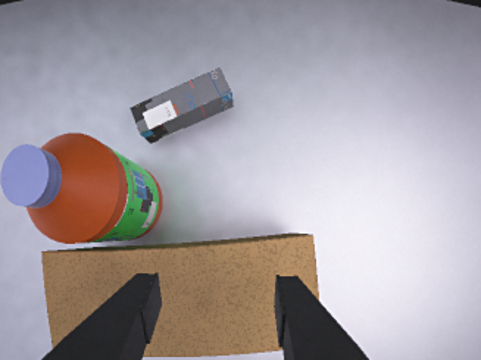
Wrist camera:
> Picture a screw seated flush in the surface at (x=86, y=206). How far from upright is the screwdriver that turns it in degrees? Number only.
56
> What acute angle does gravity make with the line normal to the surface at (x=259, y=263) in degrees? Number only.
0
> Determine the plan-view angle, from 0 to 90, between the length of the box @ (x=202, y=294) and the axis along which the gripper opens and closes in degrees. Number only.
5
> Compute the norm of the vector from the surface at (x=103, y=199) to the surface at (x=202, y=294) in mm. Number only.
77
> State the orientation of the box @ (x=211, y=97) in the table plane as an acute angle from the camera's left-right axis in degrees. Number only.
25
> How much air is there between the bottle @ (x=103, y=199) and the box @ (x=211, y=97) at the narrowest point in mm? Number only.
22
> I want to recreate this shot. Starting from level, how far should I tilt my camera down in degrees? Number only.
82
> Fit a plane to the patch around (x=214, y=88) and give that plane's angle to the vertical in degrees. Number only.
89
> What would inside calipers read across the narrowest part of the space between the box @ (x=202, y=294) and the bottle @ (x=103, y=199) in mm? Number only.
5
